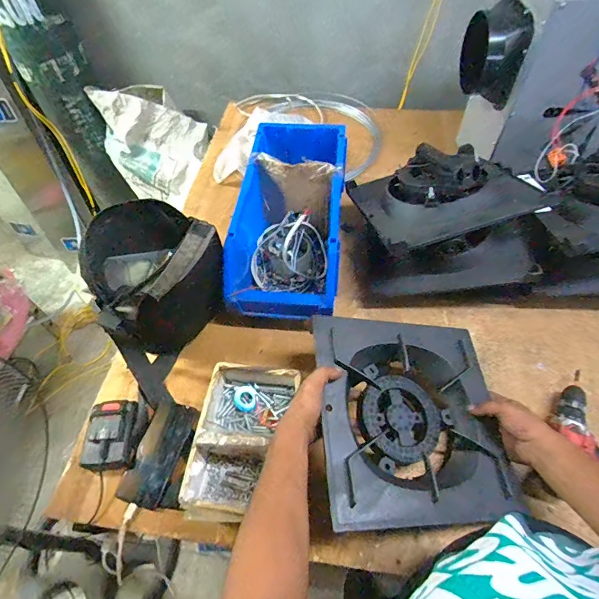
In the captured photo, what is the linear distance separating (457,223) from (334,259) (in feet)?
0.766

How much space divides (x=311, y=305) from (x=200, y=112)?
113.7 centimetres

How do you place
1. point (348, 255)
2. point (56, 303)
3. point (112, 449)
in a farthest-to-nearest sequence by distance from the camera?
point (56, 303), point (348, 255), point (112, 449)

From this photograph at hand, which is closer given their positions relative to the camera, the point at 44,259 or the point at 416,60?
the point at 416,60

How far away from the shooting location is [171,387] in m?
0.717

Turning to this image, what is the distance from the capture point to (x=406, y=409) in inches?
24.59

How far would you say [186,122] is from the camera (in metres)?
1.405

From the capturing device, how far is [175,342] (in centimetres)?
75.6

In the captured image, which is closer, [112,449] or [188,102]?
[112,449]

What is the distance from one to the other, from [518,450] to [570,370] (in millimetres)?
233

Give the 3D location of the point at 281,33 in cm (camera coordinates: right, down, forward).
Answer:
(-5.7, -83.5, 122.1)

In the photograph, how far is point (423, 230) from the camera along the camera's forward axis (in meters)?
0.714

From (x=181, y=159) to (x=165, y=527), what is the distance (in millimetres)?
1225

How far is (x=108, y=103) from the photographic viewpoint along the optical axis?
1.348 metres

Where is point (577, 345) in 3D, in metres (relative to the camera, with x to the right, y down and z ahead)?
(0.520, 0.085, 0.727)

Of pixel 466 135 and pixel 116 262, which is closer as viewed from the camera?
pixel 116 262

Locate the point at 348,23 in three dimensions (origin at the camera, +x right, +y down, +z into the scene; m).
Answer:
(0.142, -0.796, 1.122)

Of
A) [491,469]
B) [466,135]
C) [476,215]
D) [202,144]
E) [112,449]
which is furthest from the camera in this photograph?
[202,144]

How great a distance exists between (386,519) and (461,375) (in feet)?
0.884

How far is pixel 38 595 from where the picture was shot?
4.030 ft

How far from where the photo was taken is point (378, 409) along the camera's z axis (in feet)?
1.982

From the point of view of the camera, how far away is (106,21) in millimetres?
1312

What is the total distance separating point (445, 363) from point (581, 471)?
222 mm
